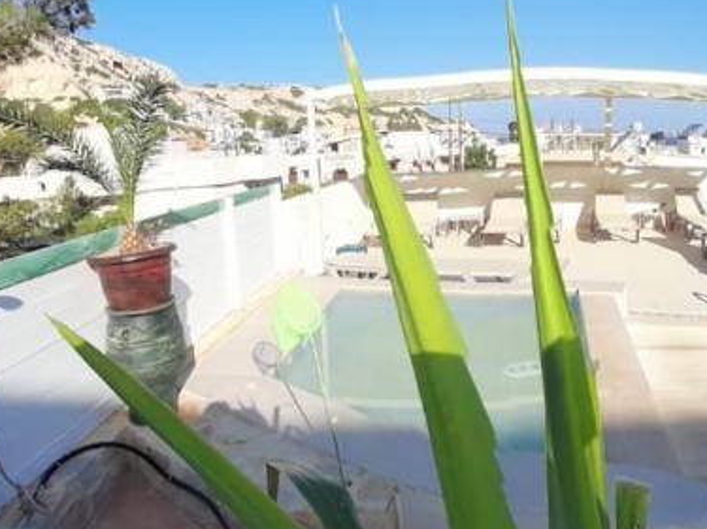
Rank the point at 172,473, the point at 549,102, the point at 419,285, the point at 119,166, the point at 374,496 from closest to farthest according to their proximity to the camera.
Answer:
the point at 419,285, the point at 374,496, the point at 172,473, the point at 119,166, the point at 549,102

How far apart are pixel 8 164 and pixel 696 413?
1075cm

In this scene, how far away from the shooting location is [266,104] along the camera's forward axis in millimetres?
85927

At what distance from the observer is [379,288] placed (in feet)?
29.3

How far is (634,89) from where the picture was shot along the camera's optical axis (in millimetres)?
10537

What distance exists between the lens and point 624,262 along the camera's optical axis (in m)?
10.4

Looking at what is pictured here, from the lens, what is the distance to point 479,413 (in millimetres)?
528

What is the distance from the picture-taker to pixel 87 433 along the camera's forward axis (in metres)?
4.50

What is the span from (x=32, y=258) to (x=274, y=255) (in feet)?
16.0

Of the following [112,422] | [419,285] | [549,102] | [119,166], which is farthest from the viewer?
[549,102]

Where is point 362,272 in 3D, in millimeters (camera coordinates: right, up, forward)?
(206, -94, 9493)

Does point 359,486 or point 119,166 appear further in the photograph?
point 119,166

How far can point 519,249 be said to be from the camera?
11375 mm

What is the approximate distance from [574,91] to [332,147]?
2244 cm

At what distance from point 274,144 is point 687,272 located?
27.0 metres

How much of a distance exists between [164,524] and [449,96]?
9.21 metres

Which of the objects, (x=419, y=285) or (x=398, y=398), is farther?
(x=398, y=398)

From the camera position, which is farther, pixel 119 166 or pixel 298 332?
pixel 119 166

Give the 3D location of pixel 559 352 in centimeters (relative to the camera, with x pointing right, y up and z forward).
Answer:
(19, -8, 68)

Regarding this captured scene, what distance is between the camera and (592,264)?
33.9 ft

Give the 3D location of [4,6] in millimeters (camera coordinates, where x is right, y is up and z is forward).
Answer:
(-3690, 2910, 10240)

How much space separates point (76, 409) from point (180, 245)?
2060 mm

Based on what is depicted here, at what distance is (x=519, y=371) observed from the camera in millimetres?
6352
